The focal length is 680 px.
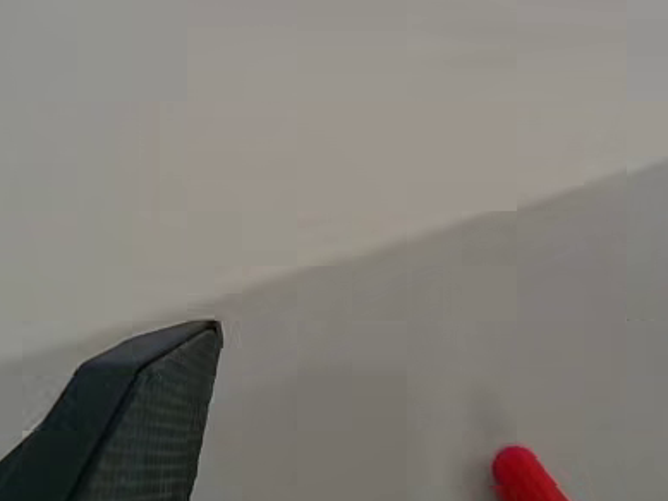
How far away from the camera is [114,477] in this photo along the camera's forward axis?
6.7 centimetres

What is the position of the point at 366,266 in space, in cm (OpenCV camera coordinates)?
(1.4, 0.7, 27.5)

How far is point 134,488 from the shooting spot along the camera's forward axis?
71 millimetres

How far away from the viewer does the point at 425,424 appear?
0.211 metres

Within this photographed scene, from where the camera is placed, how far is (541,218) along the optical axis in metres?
0.289

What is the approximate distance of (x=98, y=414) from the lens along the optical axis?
0.068 meters

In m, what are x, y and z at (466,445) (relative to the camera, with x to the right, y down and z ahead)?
(0.041, 0.061, 0.204)

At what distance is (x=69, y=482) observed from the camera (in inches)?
2.42

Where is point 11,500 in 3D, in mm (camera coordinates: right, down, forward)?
(-28, 22, 60)

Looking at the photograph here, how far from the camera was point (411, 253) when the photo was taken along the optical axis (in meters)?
0.279

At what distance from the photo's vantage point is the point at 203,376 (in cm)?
9.6

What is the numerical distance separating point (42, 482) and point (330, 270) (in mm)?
216

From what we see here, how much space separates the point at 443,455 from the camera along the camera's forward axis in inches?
7.96

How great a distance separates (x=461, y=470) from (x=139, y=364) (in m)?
0.145
